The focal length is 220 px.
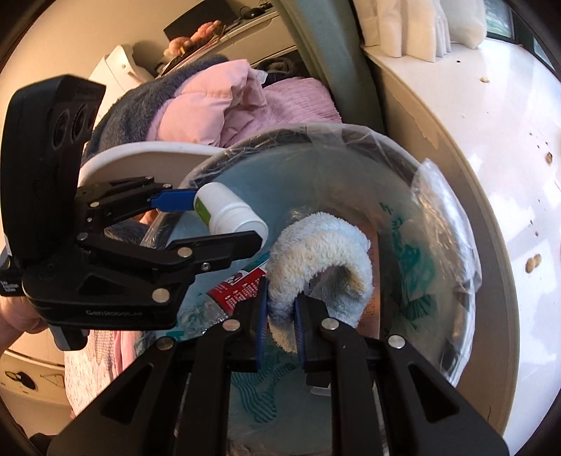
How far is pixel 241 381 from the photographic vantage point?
0.161 m

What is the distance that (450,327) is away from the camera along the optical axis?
0.219 feet

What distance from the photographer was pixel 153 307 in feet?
0.222

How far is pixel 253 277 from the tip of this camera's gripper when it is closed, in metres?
0.060

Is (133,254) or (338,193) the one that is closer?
(133,254)

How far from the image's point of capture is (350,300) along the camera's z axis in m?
0.125

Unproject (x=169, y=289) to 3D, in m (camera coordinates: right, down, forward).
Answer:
(-0.047, 0.025, 0.082)

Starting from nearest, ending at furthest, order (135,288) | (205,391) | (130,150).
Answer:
(205,391) < (135,288) < (130,150)

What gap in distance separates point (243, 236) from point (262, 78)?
0.450 meters

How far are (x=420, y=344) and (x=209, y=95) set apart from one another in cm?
34.6

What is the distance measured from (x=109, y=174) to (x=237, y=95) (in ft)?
0.692

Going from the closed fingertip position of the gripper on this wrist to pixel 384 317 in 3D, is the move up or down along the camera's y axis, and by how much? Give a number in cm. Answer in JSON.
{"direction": "down", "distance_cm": 3.6}

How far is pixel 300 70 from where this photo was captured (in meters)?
0.464

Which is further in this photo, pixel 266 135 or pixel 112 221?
pixel 266 135

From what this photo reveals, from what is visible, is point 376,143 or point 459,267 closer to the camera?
point 459,267

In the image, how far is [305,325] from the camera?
0.080m

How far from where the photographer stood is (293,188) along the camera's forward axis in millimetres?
213

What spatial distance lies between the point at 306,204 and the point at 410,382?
0.206 meters

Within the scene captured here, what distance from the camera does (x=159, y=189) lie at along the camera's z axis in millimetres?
146

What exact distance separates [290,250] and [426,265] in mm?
79

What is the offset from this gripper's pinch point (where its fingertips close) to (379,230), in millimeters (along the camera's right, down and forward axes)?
(90, -38, 47)

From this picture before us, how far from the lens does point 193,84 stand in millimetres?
254

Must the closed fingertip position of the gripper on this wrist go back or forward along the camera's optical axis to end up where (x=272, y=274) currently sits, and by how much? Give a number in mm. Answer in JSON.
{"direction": "back", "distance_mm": 25}

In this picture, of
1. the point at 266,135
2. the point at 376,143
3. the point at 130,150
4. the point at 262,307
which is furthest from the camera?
the point at 130,150

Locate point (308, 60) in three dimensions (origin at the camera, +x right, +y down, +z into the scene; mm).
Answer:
(75, -424, 402)

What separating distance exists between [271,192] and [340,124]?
10.9 cm

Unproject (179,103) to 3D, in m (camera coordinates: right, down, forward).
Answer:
(-0.146, -0.191, 0.253)
